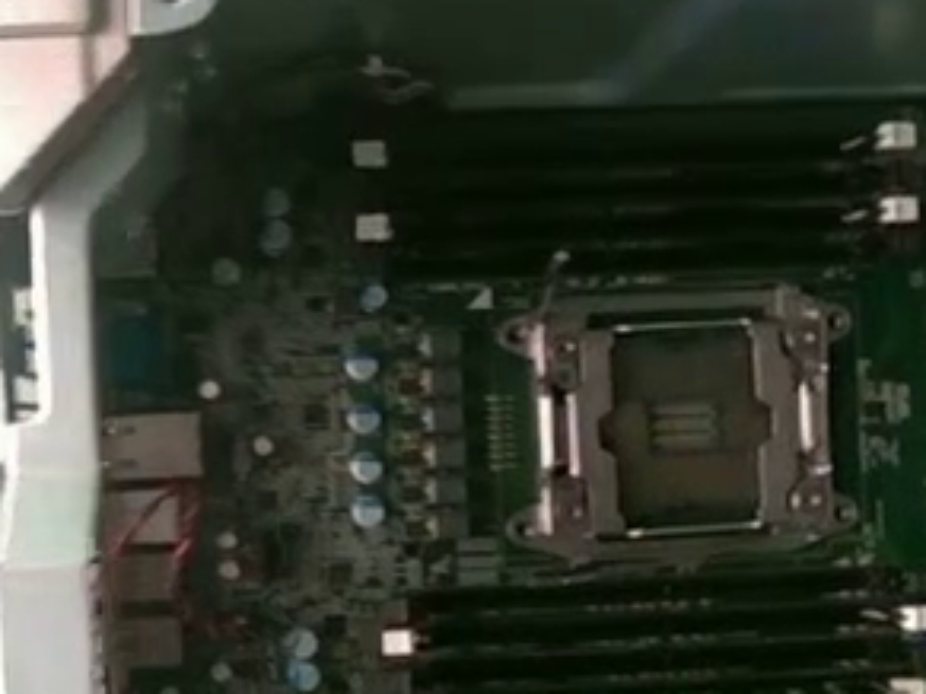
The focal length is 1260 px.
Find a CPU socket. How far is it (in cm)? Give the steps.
Pixel: (682, 399)
Endpoints: (537, 434), (830, 420)
Size in pixels = sqrt((830 - 537)^2 + (434 - 420)^2) = 293 px
True size: about 8.5 cm
Distance = focal length * true size / size in pixels = 1260 * 8.5 / 293 = 36.6 cm
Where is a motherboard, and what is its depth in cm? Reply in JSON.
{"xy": [625, 539], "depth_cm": 35.9}
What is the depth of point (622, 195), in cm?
35.8
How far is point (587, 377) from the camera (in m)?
0.36
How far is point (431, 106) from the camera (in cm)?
34.9
